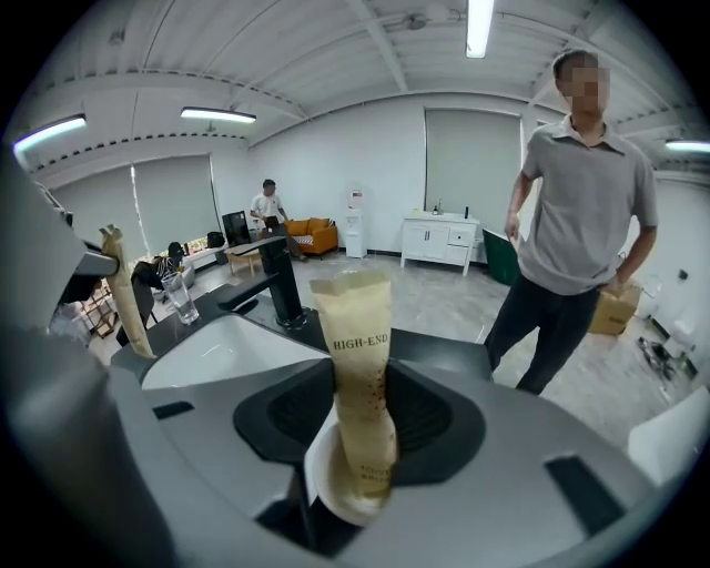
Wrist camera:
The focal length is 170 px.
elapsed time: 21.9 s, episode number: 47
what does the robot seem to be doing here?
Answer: handling a tan packet near a sink
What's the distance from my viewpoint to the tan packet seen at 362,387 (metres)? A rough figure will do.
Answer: 0.1 m
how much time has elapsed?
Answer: 21.9 s
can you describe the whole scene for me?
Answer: it's a fisheye view of a bright white room, with a tan packet upright between the dark gripper jaws and a white sink with a black faucet just behind. a man in a grey polo stands on the right, and another person in a white top is further back by an orange sofa. there's also a white cabinet and a water dispenser along the back wall.
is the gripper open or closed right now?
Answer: closed around the packet
